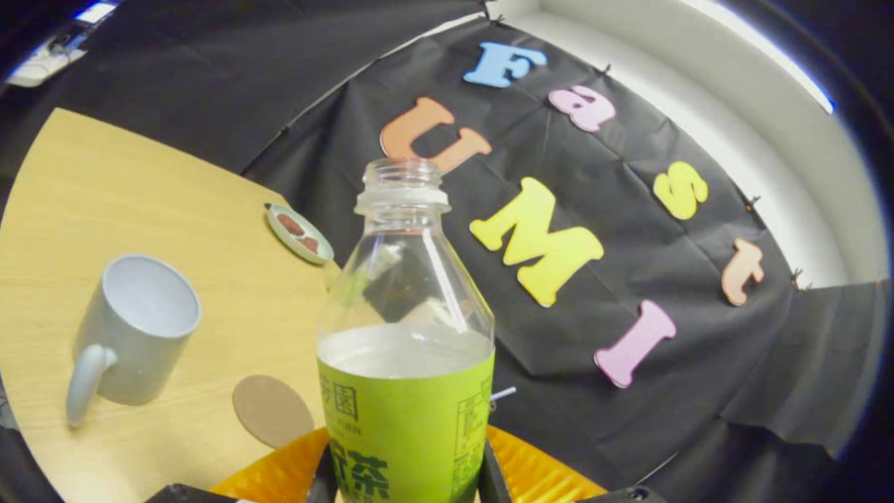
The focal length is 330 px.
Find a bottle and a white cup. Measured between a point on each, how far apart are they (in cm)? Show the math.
Bottle: at (405, 326), depth: about 9.5 cm
White cup: at (135, 284), depth: about 17.6 cm
Gap across the image: about 20.6 cm
Depth gap = 17.6 - 9.5 = 8.1 cm
Straight-line distance = sqrt(gap across the image^2 + depth gap^2) = sqrt(20.6^2 + 8.1^2) = 22.1 cm
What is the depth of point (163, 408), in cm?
20.6
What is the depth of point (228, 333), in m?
0.358
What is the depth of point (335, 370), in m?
0.096
